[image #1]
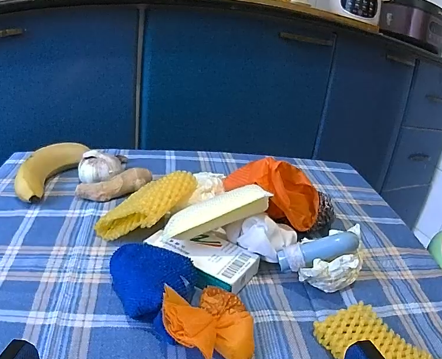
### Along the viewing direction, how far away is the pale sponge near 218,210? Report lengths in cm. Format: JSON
{"answer_cm": 28.1}

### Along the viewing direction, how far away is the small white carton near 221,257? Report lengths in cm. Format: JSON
{"answer_cm": 29.6}

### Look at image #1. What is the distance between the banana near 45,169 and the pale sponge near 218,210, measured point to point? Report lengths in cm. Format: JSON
{"answer_cm": 25.9}

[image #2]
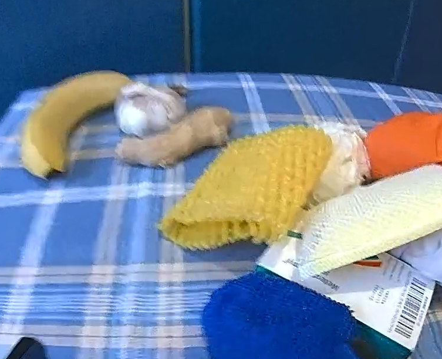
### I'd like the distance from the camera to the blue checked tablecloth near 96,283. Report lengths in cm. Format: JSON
{"answer_cm": 18.0}

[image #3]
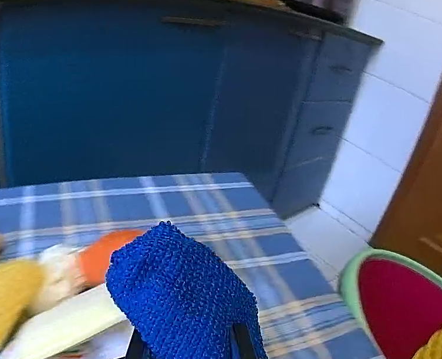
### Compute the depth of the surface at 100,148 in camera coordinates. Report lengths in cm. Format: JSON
{"answer_cm": 66.0}

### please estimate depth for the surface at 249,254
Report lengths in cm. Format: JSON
{"answer_cm": 38.5}

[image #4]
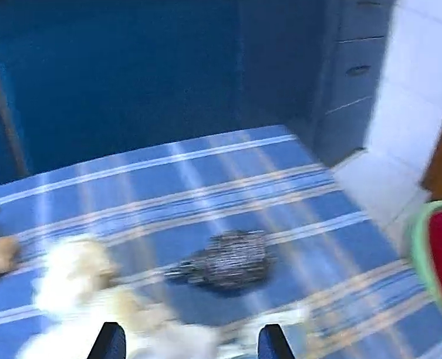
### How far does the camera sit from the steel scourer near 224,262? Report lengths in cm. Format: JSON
{"answer_cm": 24.8}

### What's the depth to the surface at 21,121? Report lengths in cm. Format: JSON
{"answer_cm": 48.3}

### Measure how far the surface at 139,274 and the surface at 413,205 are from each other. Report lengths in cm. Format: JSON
{"answer_cm": 122.9}

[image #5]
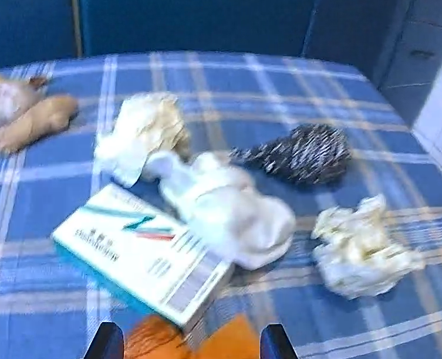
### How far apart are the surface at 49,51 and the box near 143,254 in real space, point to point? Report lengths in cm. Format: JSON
{"answer_cm": 43.5}

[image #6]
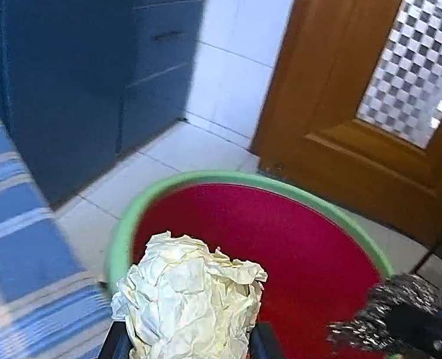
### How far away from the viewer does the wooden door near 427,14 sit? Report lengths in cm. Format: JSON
{"answer_cm": 81.1}

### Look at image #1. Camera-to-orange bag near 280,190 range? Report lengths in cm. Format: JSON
{"answer_cm": 30.9}

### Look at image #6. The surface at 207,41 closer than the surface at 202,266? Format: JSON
{"answer": false}

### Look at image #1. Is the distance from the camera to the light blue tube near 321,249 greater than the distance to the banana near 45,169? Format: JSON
{"answer": false}

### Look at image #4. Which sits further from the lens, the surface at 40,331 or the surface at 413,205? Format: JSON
{"answer": "surface at 413,205"}

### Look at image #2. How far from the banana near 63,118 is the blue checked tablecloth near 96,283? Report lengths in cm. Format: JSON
{"answer_cm": 15.3}

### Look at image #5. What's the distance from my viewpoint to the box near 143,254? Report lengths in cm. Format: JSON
{"answer_cm": 17.8}

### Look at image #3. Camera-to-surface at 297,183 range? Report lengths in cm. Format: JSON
{"answer_cm": 133.1}

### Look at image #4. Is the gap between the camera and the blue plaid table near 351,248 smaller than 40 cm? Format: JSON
{"answer": true}

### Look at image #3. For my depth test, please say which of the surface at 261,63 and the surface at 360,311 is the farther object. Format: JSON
{"answer": "surface at 261,63"}

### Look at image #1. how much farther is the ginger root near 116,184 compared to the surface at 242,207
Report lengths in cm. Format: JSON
{"answer_cm": 11.2}

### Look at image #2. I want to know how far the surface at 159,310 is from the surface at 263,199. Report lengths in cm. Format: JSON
{"answer_cm": 7.5}

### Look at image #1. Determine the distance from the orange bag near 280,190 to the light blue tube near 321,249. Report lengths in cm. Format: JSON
{"answer_cm": 6.1}

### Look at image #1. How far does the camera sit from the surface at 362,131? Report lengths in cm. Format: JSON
{"answer_cm": 99.4}

